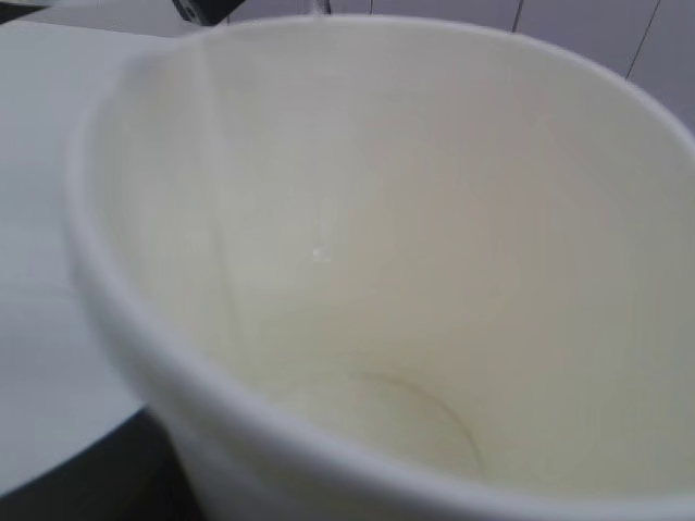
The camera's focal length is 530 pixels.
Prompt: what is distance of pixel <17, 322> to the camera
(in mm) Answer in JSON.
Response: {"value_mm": 299}

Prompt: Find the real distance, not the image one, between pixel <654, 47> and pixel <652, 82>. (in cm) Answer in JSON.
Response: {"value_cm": 4.4}

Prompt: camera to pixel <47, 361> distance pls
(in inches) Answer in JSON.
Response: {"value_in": 11.1}

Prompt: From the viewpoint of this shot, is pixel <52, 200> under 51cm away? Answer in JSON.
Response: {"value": true}

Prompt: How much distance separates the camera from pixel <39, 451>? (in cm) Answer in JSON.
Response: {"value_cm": 24.6}

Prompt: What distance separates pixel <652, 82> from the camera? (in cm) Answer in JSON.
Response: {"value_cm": 69.0}

